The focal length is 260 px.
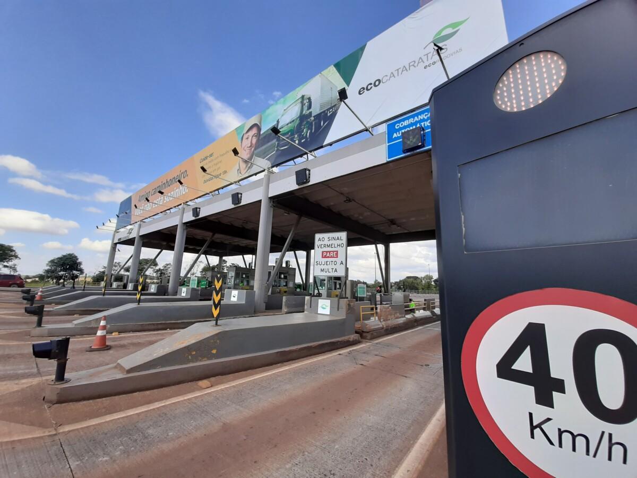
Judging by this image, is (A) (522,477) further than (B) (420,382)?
No

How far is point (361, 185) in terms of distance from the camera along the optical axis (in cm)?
1304

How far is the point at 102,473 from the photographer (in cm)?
241

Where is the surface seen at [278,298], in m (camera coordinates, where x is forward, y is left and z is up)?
(16.19, 2.47, -3.64)

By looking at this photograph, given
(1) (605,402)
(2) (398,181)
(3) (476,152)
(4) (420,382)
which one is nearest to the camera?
(1) (605,402)

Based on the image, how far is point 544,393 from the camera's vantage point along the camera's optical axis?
3.76 feet

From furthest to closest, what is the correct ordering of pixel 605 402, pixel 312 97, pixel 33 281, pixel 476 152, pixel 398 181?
pixel 33 281
pixel 312 97
pixel 398 181
pixel 476 152
pixel 605 402

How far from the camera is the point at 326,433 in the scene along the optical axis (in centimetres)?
324

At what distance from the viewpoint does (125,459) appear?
2.61 m

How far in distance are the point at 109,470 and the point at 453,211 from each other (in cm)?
371

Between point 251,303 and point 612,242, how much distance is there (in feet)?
40.8

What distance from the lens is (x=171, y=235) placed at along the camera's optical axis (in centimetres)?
2697

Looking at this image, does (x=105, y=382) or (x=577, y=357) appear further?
(x=105, y=382)

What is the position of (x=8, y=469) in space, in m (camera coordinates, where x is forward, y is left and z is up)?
(2.38, 2.81, -2.09)

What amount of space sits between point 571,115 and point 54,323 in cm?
1404

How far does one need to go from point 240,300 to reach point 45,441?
909 centimetres

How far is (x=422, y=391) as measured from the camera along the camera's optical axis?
15.7ft

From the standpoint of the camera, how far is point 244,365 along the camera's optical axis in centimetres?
540

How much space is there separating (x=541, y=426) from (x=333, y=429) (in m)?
2.84

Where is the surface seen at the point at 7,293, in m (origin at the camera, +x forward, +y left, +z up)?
(21.05, 24.92, -4.36)

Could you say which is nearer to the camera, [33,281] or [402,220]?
[402,220]

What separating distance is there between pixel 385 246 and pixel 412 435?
2140 centimetres

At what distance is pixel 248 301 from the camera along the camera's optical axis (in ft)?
39.7
